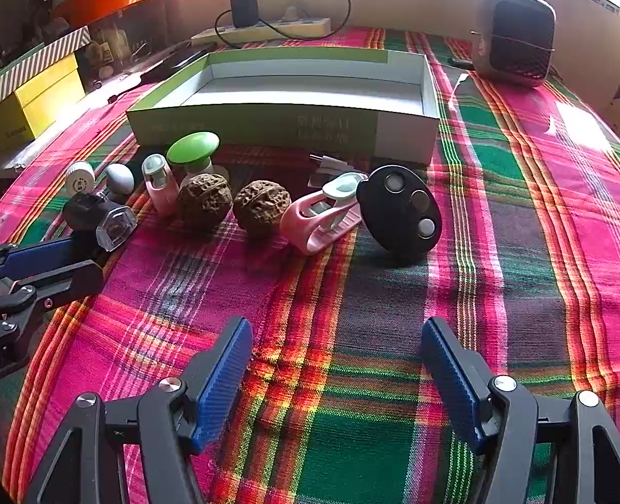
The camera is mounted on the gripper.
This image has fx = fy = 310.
The camera is separated from the spot at (417, 128) by 0.168 meters.
The range from the camera to the spot at (261, 74) is 0.301 meters.
The spot at (187, 183) appears at a camera distance of 0.151 meters.
The spot at (417, 128) and the spot at (249, 377) are 0.162 meters apart.
